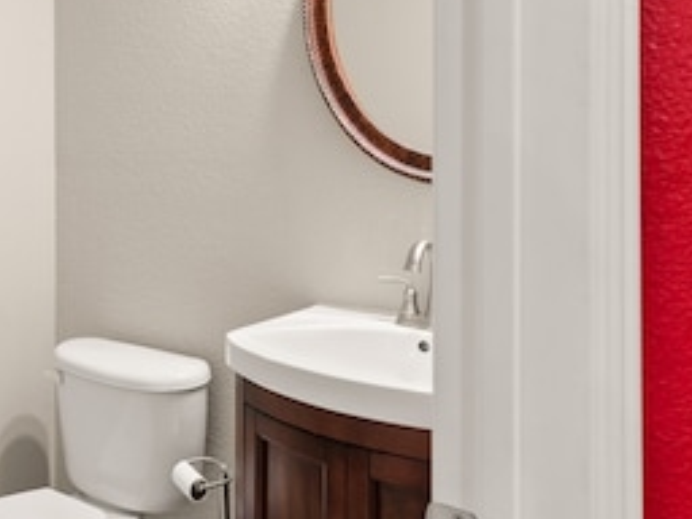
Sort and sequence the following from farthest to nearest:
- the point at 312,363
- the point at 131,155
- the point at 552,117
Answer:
the point at 131,155, the point at 312,363, the point at 552,117

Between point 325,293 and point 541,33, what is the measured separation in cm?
127

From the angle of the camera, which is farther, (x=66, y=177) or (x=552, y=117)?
(x=66, y=177)

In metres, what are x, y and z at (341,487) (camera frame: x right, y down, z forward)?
(-0.02, 0.35, 1.44)

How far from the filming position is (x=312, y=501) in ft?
4.88

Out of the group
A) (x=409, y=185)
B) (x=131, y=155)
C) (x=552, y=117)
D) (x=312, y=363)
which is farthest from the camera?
(x=131, y=155)

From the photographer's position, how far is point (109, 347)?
2.13m

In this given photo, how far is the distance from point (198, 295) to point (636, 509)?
1.45m

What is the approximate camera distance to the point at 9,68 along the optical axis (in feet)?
7.12

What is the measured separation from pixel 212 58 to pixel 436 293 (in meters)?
1.40

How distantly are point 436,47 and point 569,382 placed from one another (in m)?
0.29

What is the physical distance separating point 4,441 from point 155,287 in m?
0.60

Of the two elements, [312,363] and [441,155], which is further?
[312,363]

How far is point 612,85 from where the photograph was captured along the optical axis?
732mm

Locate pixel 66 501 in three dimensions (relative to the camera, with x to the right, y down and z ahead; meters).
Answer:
(-0.63, 0.54, 1.96)

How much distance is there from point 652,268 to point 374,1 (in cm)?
119

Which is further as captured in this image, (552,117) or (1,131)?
(1,131)

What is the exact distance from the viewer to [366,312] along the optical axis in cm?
191

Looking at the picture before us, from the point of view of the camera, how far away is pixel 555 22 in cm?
72

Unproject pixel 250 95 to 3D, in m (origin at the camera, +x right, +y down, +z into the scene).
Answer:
(-0.22, -0.38, 2.01)

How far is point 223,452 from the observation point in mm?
2111

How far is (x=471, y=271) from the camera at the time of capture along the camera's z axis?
76 centimetres

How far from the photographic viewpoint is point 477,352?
0.77 metres
